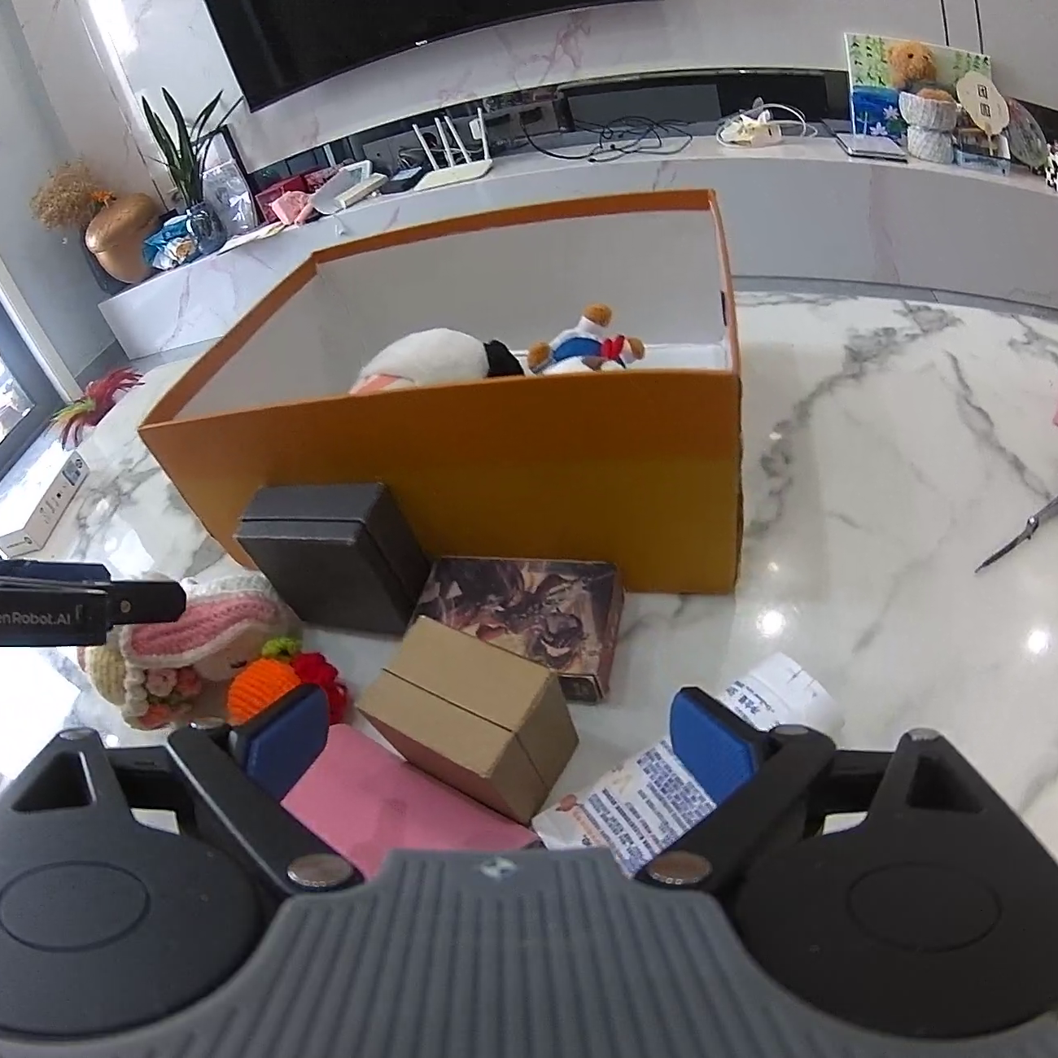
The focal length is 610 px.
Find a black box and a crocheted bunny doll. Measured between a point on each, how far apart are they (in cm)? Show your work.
Black box: at (334, 554), depth ≈ 24.8 cm
Crocheted bunny doll: at (187, 652), depth ≈ 25.0 cm
Offset across the image ≈ 8.6 cm
Depth offset = 25.0 - 24.8 = 0.2 cm
Distance = √(offset across the image² + depth offset²) = √(8.6² + 0.2²) = 8.6 cm
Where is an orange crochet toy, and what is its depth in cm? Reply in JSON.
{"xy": [264, 680], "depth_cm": 24.2}
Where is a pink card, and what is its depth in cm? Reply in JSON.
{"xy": [391, 806], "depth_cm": 20.6}
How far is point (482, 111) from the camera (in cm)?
128.9
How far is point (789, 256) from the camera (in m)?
1.162
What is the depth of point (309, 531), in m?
0.247
